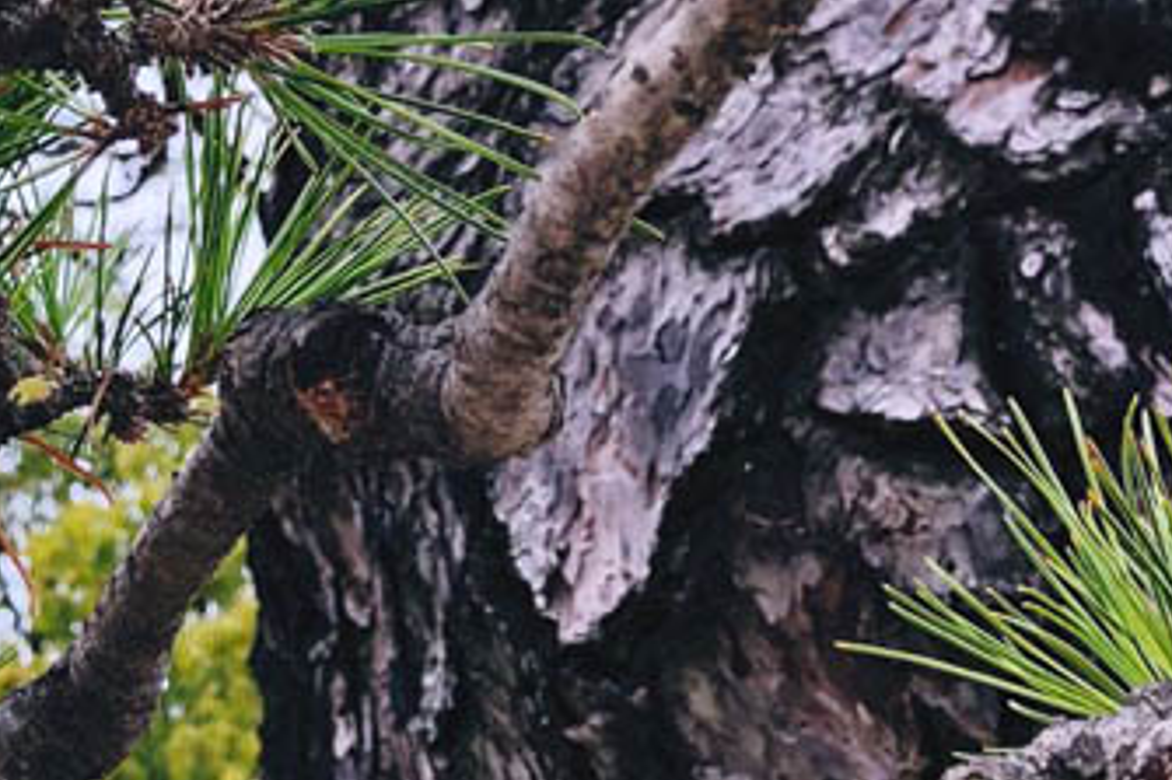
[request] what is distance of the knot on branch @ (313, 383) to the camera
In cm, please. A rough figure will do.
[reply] 103cm
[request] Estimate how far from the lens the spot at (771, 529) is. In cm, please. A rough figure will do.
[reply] 118cm
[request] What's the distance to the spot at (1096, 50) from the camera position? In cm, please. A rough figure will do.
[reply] 121cm
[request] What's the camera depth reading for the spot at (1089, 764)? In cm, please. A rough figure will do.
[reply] 92cm
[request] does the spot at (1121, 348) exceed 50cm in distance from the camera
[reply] yes
